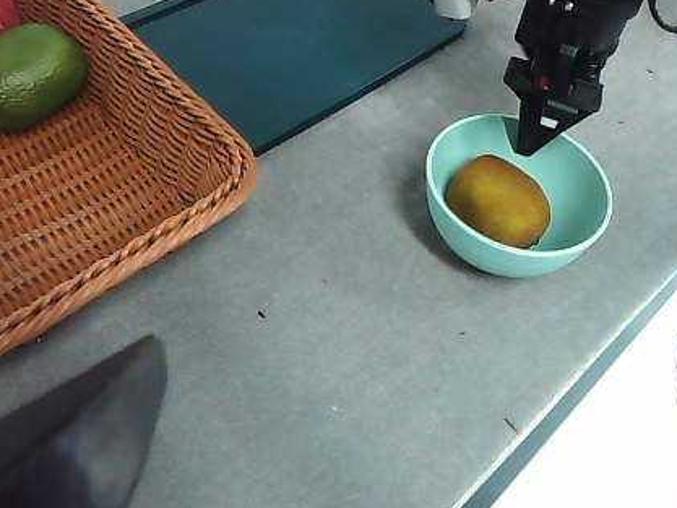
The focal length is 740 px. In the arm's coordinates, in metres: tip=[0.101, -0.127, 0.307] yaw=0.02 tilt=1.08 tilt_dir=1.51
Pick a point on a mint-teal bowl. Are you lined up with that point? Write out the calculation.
Mint-teal bowl: at (577, 185)
Where the gripper would land if it went straight down: below the picture
Gap right in the picture: about 0.134 m
Gap up in the picture: about 0.255 m
Picture right, in the arm's axes = (cos(yaw), sin(yaw)) = (cos(0.02), sin(0.02)) = (1.000, 0.020)
Picture up, in the arm's axes = (-sin(yaw), cos(yaw)) = (-0.020, 1.000)
Move = gap right * picture right + gap up * picture up = 0.134 * (1.000, 0.020) + 0.255 * (-0.020, 1.000) = (0.129, 0.258) m
New position = tip + move = (0.101, -0.127) + (0.129, 0.258) = (0.230, 0.131) m
Length of the move = sqrt(0.129^2 + 0.258^2) = 0.288 m
Lined up (within 0.02 m)? 0.288 >= 0.02, so no
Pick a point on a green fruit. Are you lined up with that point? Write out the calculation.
Green fruit: at (17, 80)
Where the gripper would land if it went straight down: below the picture
Gap right in the picture: about -0.218 m
Gap up in the picture: about 0.276 m
Picture right, in the arm's axes = (cos(yaw), sin(yaw)) = (cos(0.02), sin(0.02)) = (1.000, 0.020)
Picture up, in the arm's axes = (-sin(yaw), cos(yaw)) = (-0.020, 1.000)
Move = gap right * picture right + gap up * picture up = -0.218 * (1.000, 0.020) + 0.276 * (-0.020, 1.000) = (-0.224, 0.272) m
New position = tip + move = (0.101, -0.127) + (-0.224, 0.272) = (-0.123, 0.145) m
Length of the move = sqrt((-0.224)^2 + 0.272^2) = 0.352 m
Lined up (within 0.02 m)? 0.352 >= 0.02, so no
